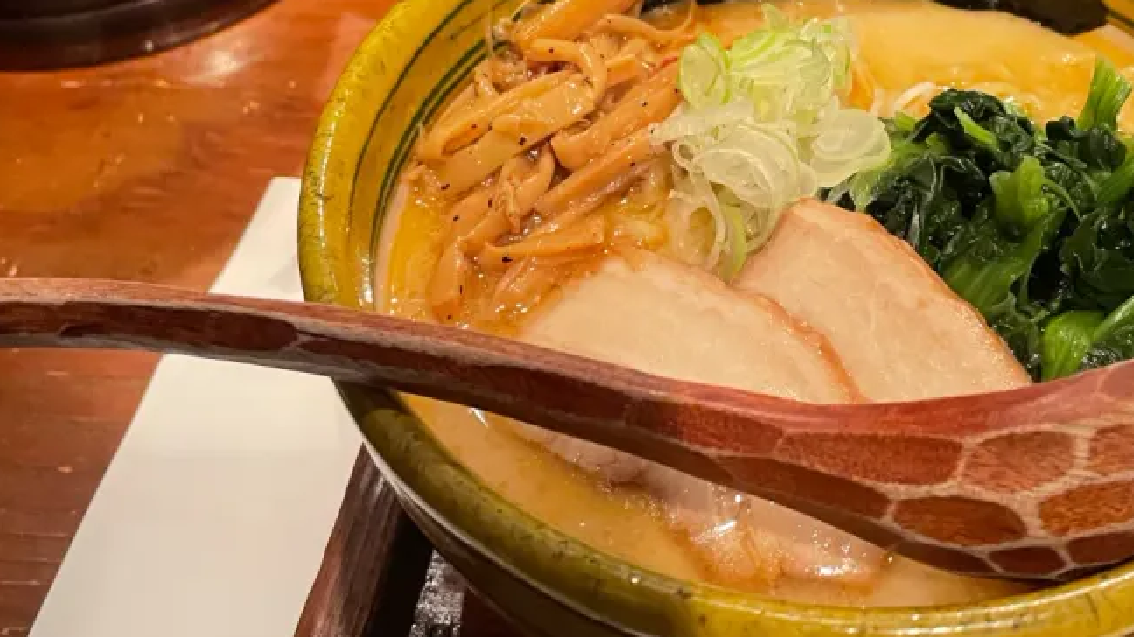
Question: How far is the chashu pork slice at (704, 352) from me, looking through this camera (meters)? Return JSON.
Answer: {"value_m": 0.326}

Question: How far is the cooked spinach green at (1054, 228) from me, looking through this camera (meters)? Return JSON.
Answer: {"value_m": 0.347}

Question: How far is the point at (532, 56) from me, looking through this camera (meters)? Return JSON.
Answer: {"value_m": 0.376}

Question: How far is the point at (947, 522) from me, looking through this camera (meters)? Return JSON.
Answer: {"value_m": 0.287}

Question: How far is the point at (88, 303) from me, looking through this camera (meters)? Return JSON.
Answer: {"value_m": 0.273}

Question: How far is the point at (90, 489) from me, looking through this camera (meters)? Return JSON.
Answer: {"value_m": 0.381}

